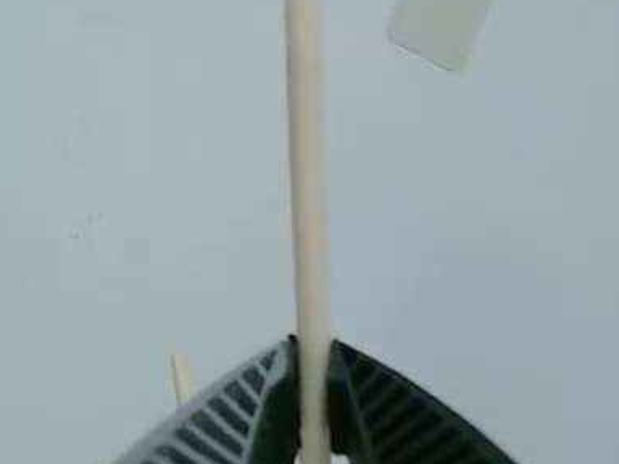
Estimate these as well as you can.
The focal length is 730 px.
The spot at pixel x=594, y=324 closer than 200mm to the lens?
no
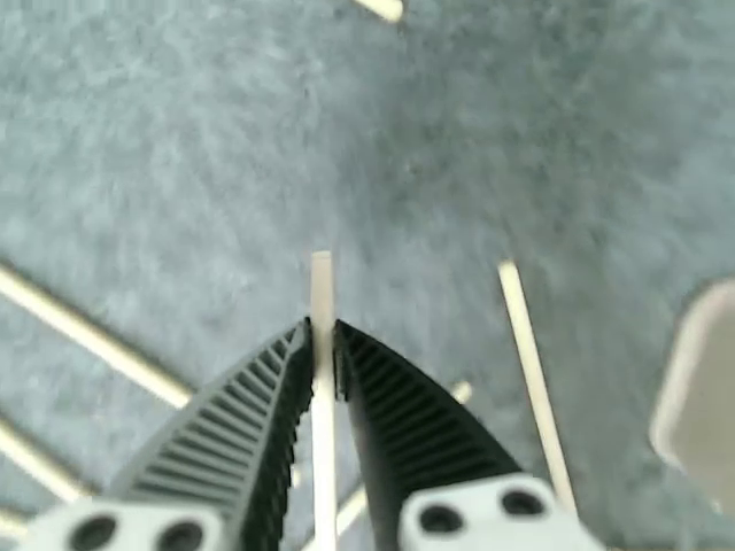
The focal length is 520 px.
The spot at pixel x=245, y=101 closer than 300mm to the lens?
yes
